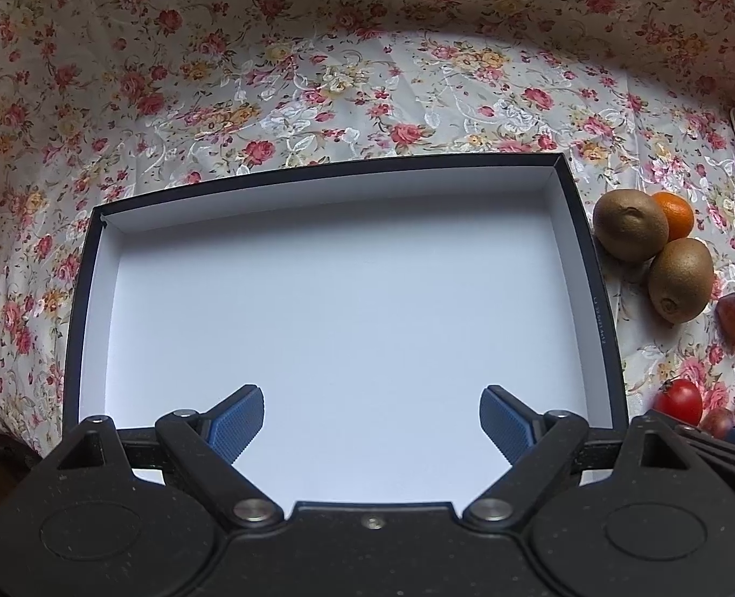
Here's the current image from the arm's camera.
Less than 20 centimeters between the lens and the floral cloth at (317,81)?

Nope.

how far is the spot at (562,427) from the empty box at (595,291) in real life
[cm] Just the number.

13.7

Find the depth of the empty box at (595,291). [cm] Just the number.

19.4

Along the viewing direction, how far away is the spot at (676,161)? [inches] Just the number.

10.0

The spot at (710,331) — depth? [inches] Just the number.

8.2

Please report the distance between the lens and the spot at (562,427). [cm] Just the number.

8.6

